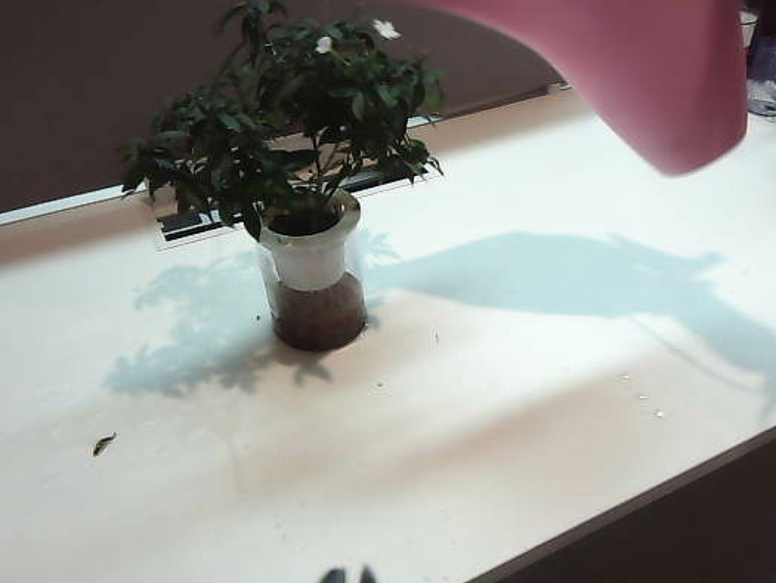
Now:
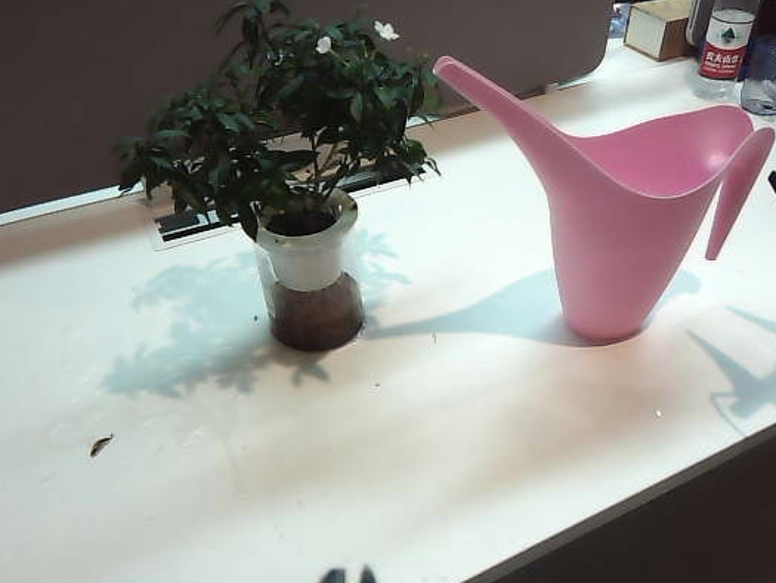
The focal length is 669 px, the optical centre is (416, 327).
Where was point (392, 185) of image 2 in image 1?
[394, 185]
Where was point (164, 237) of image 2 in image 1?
[166, 237]
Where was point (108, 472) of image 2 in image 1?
[110, 472]
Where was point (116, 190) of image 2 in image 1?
[117, 190]
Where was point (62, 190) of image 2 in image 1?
[63, 190]
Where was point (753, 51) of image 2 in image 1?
[755, 51]
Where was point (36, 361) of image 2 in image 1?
[37, 361]
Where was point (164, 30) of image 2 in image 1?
[166, 29]
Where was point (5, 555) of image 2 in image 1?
[6, 555]
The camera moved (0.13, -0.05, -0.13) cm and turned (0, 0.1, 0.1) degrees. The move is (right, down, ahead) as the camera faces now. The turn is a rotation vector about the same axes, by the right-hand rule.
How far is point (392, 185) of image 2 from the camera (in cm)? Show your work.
Same point in image 1: (394, 185)
Lens distortion: small
Corrected for the turn = (394, 185) rotated by (0, -0.1, -0.1) degrees = (393, 185)
Shift in x = 393 - 392 = 1 px, too small to triangulate
Depth: about 95.4 cm
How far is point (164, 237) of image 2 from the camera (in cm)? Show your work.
Same point in image 1: (166, 237)
Lens distortion: small
Corrected for the turn = (166, 237) rotated by (0, -0.1, -0.1) degrees = (165, 237)
Shift in x = 165 - 164 = 1 px, too small to triangulate
Depth: about 86.0 cm
